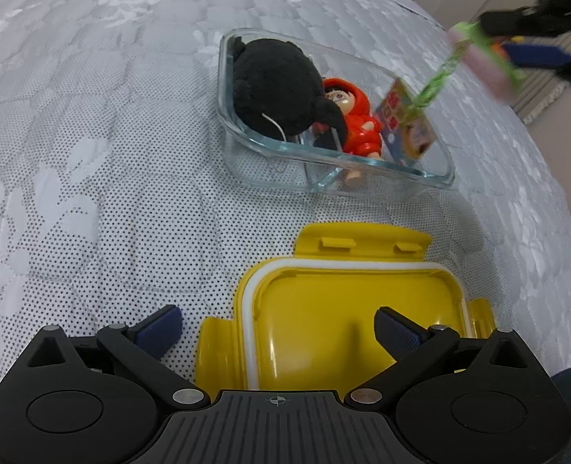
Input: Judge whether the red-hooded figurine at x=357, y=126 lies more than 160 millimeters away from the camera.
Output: yes
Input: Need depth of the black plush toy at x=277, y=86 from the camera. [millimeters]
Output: 179 millimeters
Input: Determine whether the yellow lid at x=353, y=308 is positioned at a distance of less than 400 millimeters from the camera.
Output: yes
